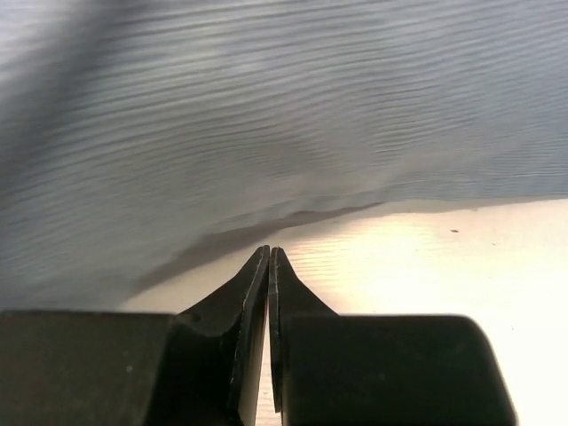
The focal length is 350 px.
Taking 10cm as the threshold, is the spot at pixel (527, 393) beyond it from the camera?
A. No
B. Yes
B. Yes
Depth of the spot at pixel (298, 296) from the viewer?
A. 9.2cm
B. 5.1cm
A. 9.2cm
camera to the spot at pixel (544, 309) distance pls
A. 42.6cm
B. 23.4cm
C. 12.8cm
B. 23.4cm
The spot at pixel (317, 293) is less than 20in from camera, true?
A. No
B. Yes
B. Yes
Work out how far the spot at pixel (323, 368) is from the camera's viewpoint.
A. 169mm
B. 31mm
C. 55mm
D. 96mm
B. 31mm
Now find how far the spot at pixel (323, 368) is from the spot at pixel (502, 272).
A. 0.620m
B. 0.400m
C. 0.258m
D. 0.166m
C. 0.258m
